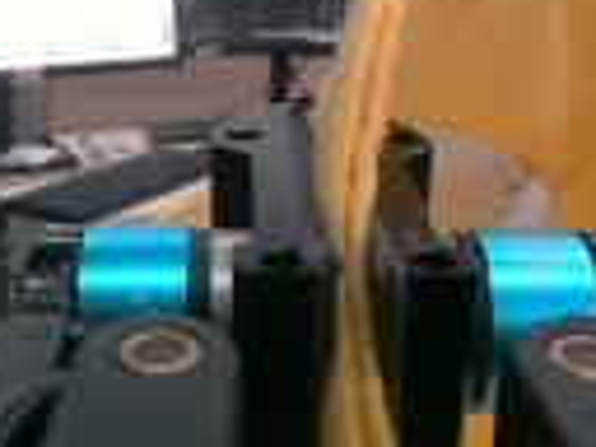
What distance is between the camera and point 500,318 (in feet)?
0.28

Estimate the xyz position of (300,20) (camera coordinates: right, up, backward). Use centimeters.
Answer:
(0.1, 36.9, -182.4)

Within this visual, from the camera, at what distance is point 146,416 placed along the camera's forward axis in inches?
2.60

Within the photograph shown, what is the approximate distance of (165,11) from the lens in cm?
169.7

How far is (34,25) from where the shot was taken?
1.58m

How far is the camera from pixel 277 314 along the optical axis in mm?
82

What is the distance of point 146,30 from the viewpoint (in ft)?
5.53

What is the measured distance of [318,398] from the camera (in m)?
0.09

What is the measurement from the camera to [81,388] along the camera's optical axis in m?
0.07

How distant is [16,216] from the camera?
52.62 inches

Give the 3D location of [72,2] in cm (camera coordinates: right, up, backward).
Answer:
(-36.9, 36.0, -160.4)
